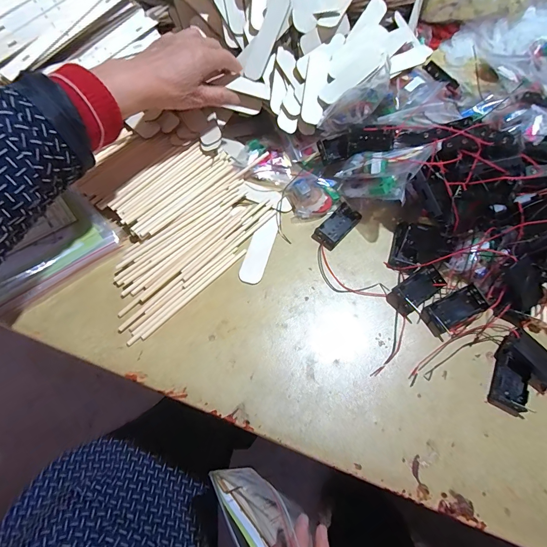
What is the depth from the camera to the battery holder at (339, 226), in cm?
41.8
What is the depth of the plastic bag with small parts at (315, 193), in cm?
43.2
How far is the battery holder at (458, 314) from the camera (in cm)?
36.9
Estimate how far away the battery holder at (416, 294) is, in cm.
38.0
